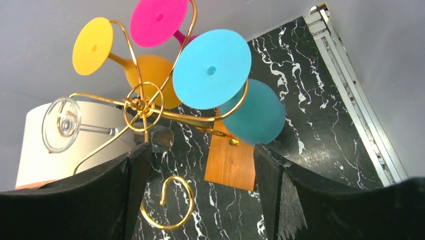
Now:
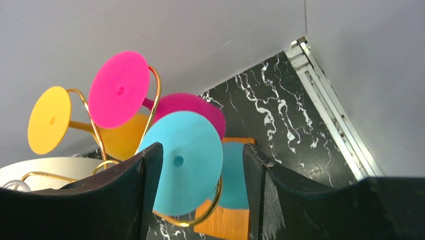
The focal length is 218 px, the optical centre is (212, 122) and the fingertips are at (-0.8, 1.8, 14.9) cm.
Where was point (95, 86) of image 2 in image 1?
[136, 13]
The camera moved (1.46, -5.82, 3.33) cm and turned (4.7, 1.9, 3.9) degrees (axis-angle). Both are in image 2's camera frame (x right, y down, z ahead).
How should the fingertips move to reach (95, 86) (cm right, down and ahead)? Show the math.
Same point in image 1: (136, 13)
Lens distortion: small
With the camera's turn undone = (136, 13) rotated by (-4.7, -1.9, -3.9) degrees = (124, 39)
Disparity in y = 39 - 86 = -47 px
Pixels from centre = 39 - 122 = -83 px
Depth = (focal length * move down - pixels from centre * move ahead) / disparity = (218 * (-5.82) - (-83) * 3.33) / (-47) = (-1268.76 - (-276.39)) / (-47) = -992.37 / (-47) = 21.1 cm
Right of the camera: about -11.5 cm
Down from the camera: about -3.5 cm
Offset = (right, down, depth) - fingertips = (-11.5, -3.5, 21.1) - (-0.8, 1.8, 14.9) = (-10.7, -5.3, 6.2) cm
Between the fingers? no
